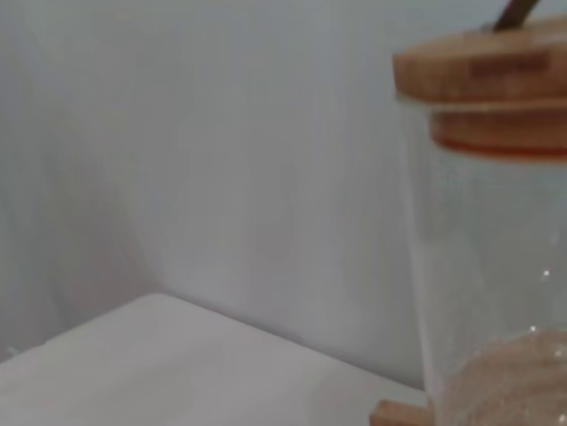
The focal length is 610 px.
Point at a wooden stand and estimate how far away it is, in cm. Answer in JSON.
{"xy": [398, 423], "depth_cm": 29.4}
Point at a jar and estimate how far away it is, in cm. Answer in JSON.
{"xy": [484, 93], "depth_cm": 17.8}
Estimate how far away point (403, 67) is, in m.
0.211
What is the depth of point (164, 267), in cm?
82.1
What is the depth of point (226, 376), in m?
0.615
